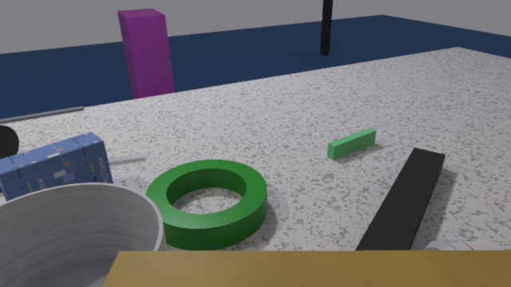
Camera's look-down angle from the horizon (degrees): 27 degrees
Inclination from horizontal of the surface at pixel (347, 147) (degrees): 90 degrees
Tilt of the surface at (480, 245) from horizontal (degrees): 21 degrees
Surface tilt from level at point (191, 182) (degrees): 90 degrees
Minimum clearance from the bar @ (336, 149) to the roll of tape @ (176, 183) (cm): 10.9 centimetres
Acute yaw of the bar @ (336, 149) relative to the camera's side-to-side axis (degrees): 34 degrees
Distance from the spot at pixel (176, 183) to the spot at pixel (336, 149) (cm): 19.1 centimetres
